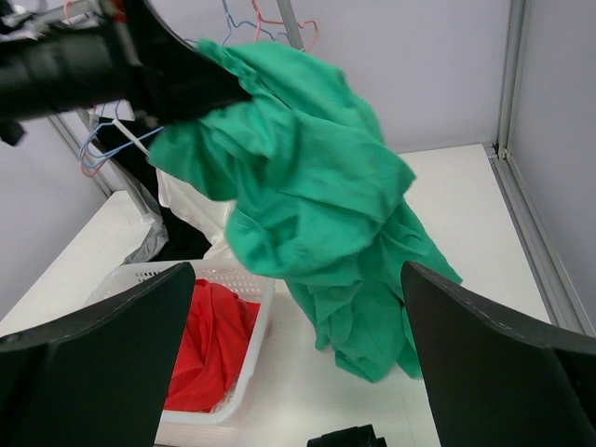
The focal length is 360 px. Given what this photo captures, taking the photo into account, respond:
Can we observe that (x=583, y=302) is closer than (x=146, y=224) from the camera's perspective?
Yes

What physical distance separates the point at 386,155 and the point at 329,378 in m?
0.367

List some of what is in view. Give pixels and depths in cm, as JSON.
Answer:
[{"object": "garment", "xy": [307, 178], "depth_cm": 31.0}]

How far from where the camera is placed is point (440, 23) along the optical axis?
74.8 centimetres

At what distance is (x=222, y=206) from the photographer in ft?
2.562

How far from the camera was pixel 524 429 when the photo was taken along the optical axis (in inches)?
2.80

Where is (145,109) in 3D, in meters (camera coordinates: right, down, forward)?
(-0.121, -0.094, 0.286)

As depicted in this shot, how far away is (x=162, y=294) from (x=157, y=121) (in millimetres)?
218

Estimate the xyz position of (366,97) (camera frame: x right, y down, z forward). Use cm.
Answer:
(16.3, -31.6, 87.5)

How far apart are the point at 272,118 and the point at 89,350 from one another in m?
0.250

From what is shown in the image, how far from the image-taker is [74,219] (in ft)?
3.650

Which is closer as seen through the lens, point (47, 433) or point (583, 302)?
point (47, 433)

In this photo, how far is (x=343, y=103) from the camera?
1.025 ft

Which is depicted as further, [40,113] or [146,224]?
[146,224]

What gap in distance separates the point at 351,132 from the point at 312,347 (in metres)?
0.389

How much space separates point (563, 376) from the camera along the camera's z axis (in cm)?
5.9

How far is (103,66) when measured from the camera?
0.268m

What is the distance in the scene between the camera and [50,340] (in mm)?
71
